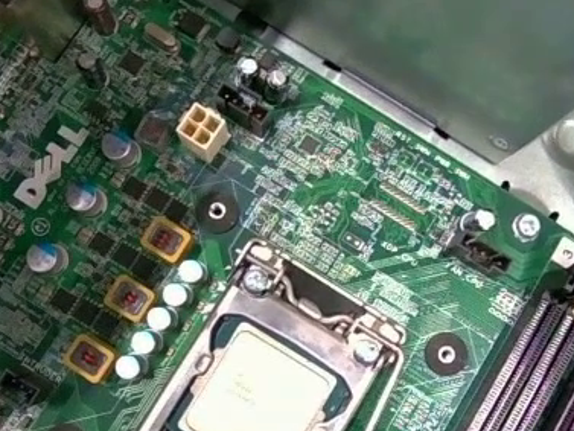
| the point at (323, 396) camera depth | 15.6 cm |
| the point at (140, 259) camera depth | 16.6 cm |
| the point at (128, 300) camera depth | 15.8 cm |
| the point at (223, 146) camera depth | 17.5 cm |
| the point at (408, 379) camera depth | 16.3 cm |
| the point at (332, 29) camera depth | 17.1 cm |
